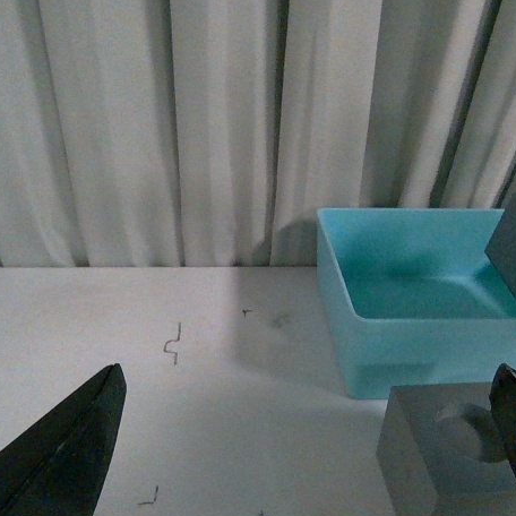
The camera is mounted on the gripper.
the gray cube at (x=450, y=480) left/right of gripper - Right.
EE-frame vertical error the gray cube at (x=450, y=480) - Down by 17.2 centimetres.
